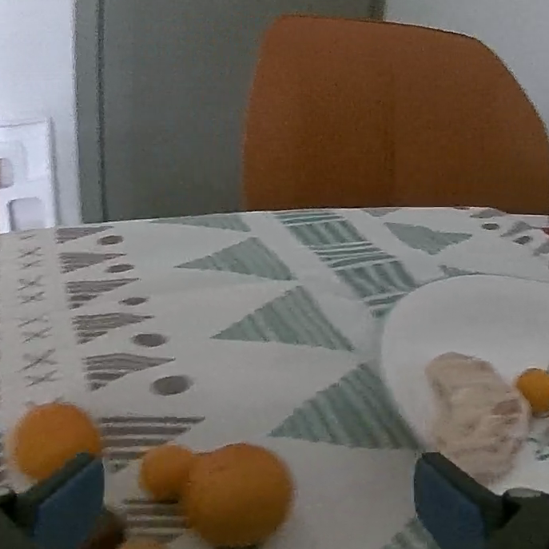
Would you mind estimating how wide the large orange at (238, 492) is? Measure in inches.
about 1.6 inches

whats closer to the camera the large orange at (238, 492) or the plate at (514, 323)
the large orange

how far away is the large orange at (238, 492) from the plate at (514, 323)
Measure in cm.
about 20.9 centimeters

